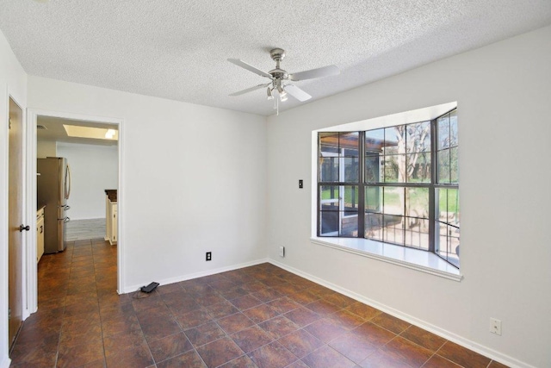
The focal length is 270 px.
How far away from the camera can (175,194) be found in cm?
362

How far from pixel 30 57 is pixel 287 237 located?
3.46m

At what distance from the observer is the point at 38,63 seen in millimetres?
2451

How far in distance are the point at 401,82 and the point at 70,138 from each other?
272 inches

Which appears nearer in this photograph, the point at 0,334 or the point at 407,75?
the point at 0,334

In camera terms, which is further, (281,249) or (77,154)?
(77,154)

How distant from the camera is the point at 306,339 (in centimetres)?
231

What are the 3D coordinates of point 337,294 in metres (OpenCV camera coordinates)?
(0.74, 1.31, 3.22)

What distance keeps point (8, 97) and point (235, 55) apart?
1.78 meters

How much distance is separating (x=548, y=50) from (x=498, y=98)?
1.21ft

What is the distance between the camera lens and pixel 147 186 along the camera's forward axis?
341cm

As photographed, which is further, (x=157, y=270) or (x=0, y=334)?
(x=157, y=270)

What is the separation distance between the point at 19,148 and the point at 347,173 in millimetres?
3553

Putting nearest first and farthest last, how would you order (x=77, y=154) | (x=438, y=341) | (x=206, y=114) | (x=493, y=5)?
1. (x=493, y=5)
2. (x=438, y=341)
3. (x=206, y=114)
4. (x=77, y=154)

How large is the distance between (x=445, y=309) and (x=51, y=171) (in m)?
6.22

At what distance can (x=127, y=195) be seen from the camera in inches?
129

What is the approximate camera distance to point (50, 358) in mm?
2049

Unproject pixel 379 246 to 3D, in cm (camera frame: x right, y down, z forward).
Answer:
(123, 75, 321)

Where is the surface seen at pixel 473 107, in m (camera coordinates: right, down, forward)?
(1.58, -0.61, 2.15)

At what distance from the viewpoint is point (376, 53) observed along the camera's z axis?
2.25 metres

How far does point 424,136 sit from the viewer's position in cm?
302

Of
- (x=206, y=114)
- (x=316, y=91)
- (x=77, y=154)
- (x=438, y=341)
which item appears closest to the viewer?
(x=438, y=341)

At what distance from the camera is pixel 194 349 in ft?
7.11
